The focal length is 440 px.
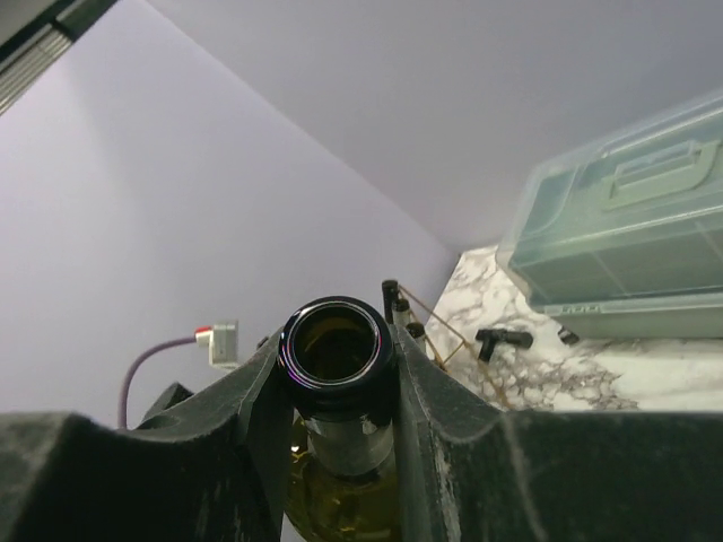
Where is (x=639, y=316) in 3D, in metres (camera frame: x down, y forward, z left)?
(0.052, 0.538, -0.338)

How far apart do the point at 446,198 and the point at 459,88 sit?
0.296 m

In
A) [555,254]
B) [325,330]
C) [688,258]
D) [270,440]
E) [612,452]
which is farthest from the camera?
[555,254]

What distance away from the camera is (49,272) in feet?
2.507

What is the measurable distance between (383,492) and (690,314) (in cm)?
48.7

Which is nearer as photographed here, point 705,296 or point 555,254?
point 705,296

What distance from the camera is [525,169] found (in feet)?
2.614

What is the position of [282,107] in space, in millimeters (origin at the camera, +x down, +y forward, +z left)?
(-378, 1003, 186)

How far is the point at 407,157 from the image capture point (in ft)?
3.071

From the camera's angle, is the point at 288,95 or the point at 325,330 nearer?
the point at 325,330

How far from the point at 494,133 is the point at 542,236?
0.288 metres

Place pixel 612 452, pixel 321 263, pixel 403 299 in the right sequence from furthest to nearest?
pixel 321 263 → pixel 403 299 → pixel 612 452

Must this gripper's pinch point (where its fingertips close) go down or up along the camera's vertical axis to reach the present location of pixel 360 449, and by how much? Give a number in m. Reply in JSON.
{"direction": "down", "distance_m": 0.037}

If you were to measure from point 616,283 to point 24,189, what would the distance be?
3.068 feet

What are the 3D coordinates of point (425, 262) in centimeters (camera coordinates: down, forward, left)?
(-3.0, 113.6, -15.4)

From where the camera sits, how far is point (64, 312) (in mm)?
769

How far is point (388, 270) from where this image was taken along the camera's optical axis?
1.083 m

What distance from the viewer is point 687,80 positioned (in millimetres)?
538

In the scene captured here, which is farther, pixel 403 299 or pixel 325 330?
pixel 403 299

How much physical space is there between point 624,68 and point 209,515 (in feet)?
2.244

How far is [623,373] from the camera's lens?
0.592 metres

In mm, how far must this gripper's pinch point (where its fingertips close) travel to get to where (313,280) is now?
849

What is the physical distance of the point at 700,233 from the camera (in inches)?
15.83

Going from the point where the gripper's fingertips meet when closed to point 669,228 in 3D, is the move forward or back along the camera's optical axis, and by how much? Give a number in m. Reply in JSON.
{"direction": "forward", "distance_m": 0.271}

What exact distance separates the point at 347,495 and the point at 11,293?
2.704 feet

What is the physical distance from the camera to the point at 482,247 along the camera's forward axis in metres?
1.071

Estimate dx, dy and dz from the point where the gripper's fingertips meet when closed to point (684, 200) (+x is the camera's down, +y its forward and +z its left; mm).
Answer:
(-90, 268, -310)
